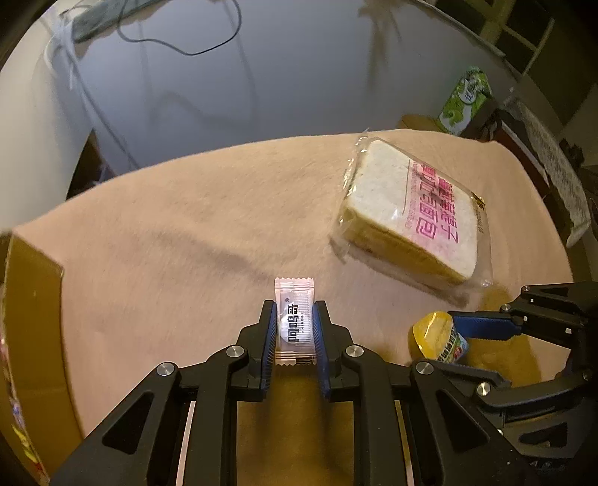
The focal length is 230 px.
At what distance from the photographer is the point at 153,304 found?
11.7cm

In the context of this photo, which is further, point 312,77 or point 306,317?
point 312,77

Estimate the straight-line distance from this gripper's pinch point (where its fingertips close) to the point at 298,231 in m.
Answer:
0.048

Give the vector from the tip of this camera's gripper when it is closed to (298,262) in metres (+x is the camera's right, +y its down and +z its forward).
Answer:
(0.002, -0.027, 0.007)

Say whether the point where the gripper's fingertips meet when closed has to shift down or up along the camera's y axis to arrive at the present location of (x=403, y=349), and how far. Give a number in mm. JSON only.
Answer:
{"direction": "down", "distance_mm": 29}

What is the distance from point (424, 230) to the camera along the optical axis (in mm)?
116

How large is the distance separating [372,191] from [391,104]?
0.695m

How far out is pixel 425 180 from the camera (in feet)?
0.425

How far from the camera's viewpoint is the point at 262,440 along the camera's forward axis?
94 millimetres

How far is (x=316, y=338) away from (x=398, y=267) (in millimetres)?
75

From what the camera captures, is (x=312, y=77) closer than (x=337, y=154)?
No

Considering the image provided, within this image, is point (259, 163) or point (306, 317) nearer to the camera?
point (306, 317)

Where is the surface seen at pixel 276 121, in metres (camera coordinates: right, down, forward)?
(-0.051, -0.361, 0.577)

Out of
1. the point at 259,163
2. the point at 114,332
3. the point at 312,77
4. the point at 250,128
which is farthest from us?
the point at 250,128

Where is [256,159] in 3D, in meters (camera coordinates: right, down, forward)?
(-0.030, -0.069, 0.165)

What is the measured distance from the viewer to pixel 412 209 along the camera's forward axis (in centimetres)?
12.0

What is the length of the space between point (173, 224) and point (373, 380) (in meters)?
0.143

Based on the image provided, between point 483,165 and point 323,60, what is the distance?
44.8 centimetres

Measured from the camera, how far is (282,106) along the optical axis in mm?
532

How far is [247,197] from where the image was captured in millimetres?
151

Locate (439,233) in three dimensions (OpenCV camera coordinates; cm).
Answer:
(8.6, -0.9, 11.6)

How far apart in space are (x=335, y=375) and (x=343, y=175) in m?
0.142

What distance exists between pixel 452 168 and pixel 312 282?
198 mm

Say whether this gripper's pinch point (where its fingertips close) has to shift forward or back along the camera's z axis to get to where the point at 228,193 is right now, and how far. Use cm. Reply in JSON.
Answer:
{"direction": "forward", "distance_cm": 2.0}

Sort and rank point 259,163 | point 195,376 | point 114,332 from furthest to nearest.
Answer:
point 259,163, point 114,332, point 195,376

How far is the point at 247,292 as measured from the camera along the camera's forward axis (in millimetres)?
127

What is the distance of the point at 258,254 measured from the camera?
0.447 feet
